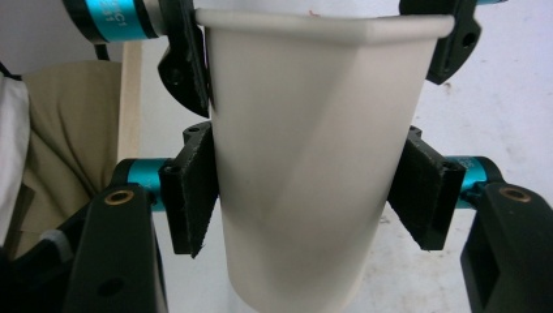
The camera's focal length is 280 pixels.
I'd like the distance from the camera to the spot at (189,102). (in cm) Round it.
7
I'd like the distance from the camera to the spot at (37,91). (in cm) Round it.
28
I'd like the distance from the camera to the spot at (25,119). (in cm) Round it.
25
